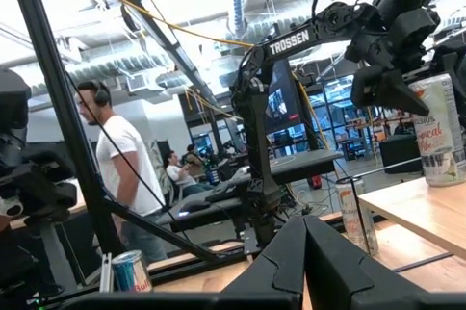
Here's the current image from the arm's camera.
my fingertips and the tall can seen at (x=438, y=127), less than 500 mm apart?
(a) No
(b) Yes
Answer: b
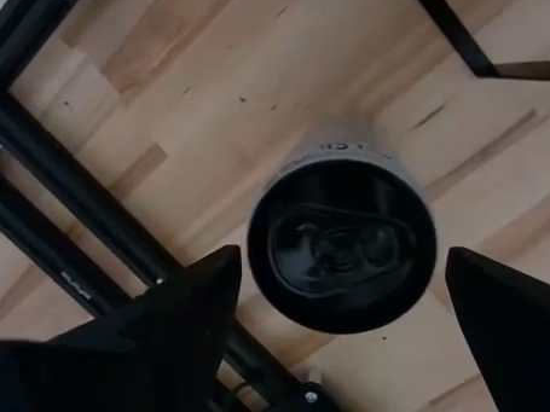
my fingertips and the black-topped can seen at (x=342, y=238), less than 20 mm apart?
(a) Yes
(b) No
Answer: a
